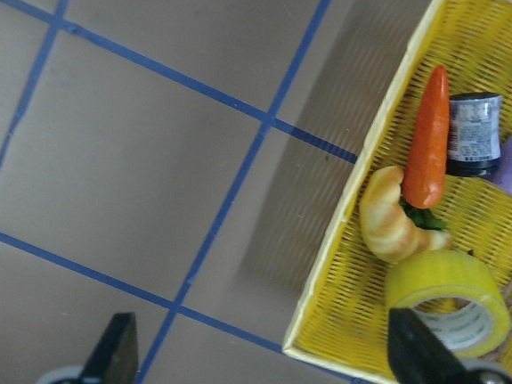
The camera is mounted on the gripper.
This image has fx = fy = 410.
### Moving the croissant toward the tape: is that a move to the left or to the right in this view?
Right.

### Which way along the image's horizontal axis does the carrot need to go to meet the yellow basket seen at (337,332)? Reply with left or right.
Left.

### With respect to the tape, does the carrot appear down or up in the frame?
Up.

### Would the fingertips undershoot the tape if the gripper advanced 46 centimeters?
Nope.

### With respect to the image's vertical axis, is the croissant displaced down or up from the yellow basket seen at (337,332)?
Up.

